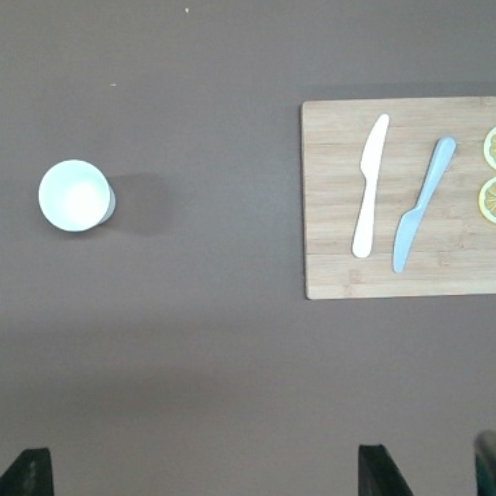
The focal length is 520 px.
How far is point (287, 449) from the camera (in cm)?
64.7
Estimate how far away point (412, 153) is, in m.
0.625
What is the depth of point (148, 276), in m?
0.638
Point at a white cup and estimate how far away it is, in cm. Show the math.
Pixel: (77, 196)
Edge pixels: (43, 211), (106, 180)
Apparent size = √((106 - 43)² + (211 - 180)²) = 70 px
Real size ≈ 7.4 cm
Distance from the camera = focal length · real size / apparent size = 520 · 7.4 / 70 = 55.0 cm
